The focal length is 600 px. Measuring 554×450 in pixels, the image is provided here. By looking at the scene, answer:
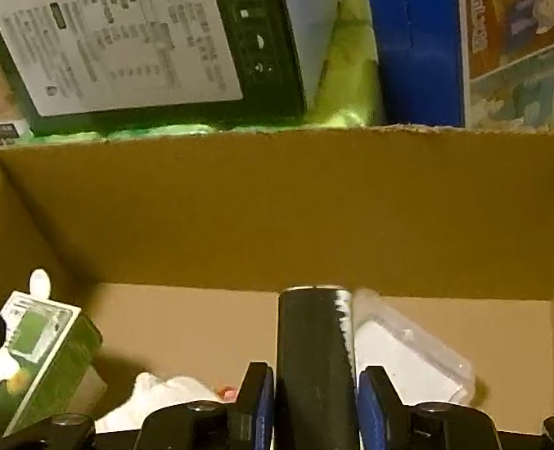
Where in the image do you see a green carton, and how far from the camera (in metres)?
[146,28], 0.327 metres

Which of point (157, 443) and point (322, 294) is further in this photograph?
point (322, 294)

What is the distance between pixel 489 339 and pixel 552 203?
0.093 meters

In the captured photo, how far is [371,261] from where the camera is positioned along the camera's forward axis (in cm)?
34.6

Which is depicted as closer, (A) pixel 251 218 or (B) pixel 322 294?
(B) pixel 322 294

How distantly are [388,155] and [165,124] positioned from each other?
154mm

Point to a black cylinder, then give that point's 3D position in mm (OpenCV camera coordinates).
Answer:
[317,380], at (10, 38, 145)

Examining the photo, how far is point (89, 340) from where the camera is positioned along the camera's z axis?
1.088 feet

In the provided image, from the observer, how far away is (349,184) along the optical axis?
305 mm

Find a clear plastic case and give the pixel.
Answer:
(416, 355)

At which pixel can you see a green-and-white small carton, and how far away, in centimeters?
[23, 371], 30.0 centimeters

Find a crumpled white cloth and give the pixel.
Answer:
[170, 396]

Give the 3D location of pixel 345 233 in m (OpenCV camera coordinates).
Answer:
(0.037, 0.005, 0.332)

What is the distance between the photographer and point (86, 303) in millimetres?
418

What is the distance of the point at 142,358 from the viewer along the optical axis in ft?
1.239

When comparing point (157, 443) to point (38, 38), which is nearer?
point (157, 443)

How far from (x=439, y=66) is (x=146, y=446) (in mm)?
305

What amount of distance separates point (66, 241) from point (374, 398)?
325 mm

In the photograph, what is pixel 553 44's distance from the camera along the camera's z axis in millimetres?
342

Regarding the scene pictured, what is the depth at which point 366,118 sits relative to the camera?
0.367 meters

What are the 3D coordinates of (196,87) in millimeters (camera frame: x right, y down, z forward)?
(-47, -80, 350)

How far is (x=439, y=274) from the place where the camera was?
0.342 m

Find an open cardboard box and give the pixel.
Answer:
(285, 208)
